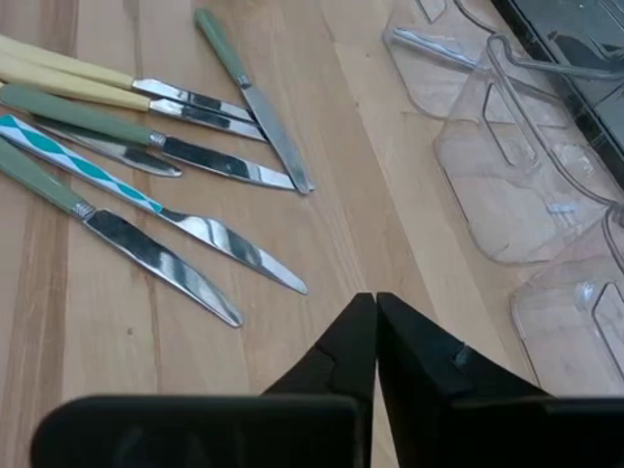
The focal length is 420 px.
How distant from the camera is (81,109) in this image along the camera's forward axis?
0.978ft

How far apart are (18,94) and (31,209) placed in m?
0.088

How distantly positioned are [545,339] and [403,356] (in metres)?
0.297

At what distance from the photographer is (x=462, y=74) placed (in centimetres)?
48.1

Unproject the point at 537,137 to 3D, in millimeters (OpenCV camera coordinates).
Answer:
(154, -66, 278)

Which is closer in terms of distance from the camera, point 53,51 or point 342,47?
point 53,51

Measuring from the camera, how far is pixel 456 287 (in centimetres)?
32.1

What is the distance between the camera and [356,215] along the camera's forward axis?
13.03 inches

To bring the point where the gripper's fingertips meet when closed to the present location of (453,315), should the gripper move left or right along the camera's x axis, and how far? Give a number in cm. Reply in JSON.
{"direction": "right", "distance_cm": 8.8}

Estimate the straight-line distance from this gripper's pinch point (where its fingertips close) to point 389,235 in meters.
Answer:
0.226

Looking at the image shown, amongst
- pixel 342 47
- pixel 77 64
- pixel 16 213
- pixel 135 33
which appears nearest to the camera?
pixel 16 213

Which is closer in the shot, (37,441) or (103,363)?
(37,441)

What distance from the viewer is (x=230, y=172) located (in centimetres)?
31.6

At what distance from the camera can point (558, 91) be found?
52.4 centimetres

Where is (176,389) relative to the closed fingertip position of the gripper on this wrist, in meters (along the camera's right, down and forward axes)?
(-0.090, 0.066, 0.125)

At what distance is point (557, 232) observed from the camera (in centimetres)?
29.3

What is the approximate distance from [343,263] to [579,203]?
0.161 metres

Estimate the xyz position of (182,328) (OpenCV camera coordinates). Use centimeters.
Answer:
(-7.5, 5.5, 25.1)

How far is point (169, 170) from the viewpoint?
0.996 feet

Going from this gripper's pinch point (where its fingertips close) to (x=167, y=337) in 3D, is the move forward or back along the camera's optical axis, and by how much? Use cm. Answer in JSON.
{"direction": "forward", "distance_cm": 13.8}

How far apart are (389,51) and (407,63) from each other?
0.025 metres

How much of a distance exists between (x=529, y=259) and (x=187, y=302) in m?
0.280

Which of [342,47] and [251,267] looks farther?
[342,47]

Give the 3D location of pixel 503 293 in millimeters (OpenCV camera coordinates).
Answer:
(155, 48, 331)

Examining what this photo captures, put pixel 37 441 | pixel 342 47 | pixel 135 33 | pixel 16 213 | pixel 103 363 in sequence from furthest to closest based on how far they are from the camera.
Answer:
pixel 342 47 → pixel 135 33 → pixel 16 213 → pixel 103 363 → pixel 37 441

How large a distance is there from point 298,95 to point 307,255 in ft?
0.542

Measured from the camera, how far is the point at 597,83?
0.484 meters
